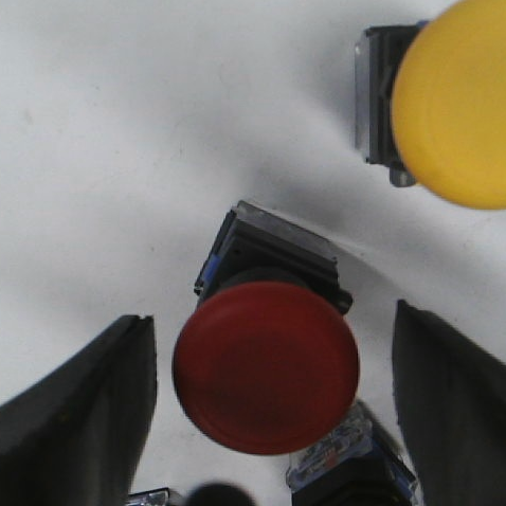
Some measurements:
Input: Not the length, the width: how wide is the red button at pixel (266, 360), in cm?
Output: 3.7 centimeters.
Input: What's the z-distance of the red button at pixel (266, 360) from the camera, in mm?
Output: 103 millimeters.
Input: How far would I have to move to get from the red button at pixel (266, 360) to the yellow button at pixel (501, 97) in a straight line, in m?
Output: 0.065 meters.
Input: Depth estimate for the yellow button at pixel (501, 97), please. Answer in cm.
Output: 9.0 centimeters.
